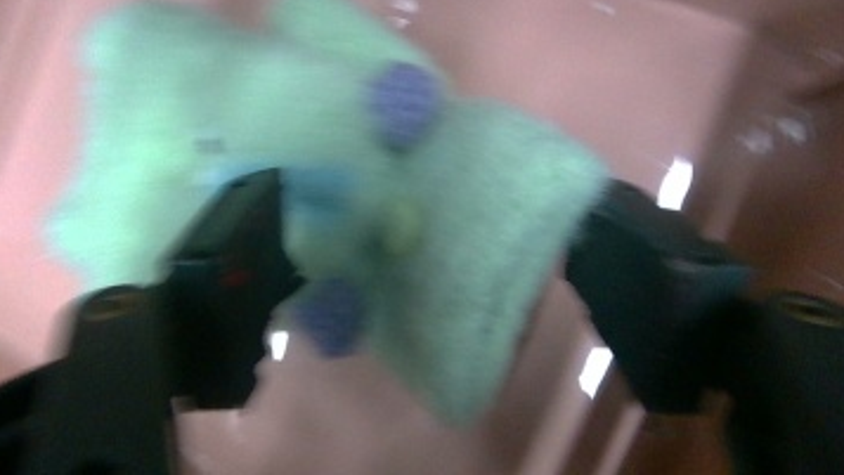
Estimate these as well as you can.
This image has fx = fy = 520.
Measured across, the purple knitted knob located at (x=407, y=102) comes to 0.015 meters.
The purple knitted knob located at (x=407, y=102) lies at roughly 0.101 meters from the camera.
